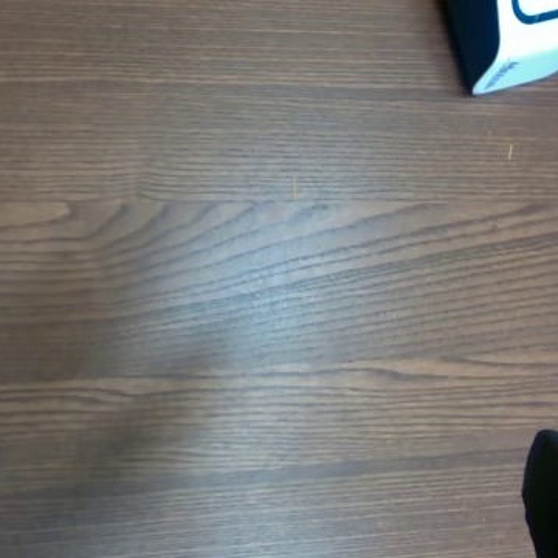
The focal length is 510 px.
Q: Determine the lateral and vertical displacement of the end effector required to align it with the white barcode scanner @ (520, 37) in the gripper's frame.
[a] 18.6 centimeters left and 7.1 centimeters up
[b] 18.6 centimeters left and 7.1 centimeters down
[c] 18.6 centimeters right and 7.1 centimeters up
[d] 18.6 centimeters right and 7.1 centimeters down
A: c
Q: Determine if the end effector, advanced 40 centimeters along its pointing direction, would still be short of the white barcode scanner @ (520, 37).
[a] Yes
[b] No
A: b
